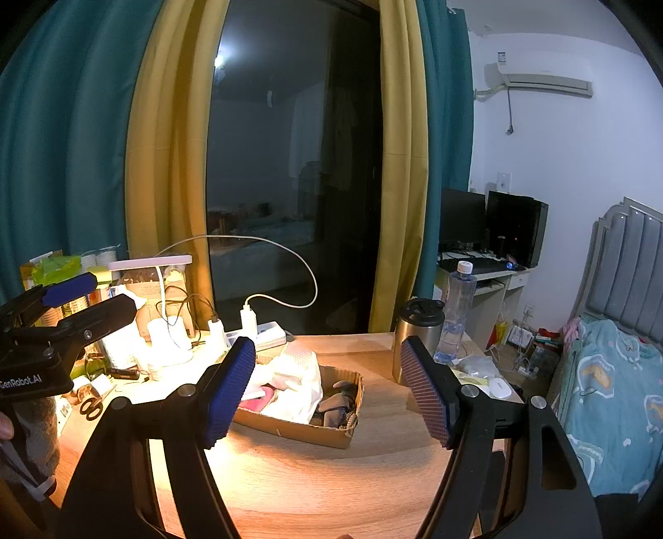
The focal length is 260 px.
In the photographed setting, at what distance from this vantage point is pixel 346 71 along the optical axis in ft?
3.076

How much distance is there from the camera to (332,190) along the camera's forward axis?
1.062 m

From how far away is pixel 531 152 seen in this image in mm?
1267

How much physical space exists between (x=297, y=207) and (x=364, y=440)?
871 millimetres

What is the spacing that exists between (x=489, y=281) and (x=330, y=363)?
3.993ft

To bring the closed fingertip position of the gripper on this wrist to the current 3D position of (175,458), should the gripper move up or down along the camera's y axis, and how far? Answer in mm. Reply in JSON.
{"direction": "down", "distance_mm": 17}

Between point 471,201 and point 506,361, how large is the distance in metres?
1.203

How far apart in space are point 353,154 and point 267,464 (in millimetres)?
1124

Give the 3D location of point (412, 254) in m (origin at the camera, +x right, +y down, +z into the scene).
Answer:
(0.351, -0.071, 1.019)

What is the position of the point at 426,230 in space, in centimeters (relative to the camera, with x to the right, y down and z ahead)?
(41.7, -17.2, 101.4)

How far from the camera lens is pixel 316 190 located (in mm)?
1033

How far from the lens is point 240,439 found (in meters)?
0.325

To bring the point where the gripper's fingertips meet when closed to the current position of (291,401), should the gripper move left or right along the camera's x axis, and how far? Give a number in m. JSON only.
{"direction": "left", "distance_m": 0.060}

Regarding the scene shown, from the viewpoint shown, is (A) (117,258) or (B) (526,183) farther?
(B) (526,183)

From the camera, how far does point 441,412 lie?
75 mm

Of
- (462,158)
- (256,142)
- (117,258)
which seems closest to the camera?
(117,258)

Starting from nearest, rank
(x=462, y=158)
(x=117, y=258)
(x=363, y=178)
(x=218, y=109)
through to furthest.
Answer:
(x=117, y=258) → (x=218, y=109) → (x=363, y=178) → (x=462, y=158)

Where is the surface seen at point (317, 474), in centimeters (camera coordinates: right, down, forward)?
(-1.4, 28.9, 27.8)

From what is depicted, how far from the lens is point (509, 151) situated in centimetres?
141.4

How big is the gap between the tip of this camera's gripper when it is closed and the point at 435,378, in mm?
58

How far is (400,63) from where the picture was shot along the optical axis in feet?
2.389

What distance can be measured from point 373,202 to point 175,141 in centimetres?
81.9

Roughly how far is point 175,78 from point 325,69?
734 mm

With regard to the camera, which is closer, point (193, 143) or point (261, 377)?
point (261, 377)

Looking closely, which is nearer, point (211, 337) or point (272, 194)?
point (211, 337)

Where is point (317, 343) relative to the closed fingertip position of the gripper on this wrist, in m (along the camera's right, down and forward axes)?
(-0.026, 0.136, 0.472)

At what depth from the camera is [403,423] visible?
0.366 metres
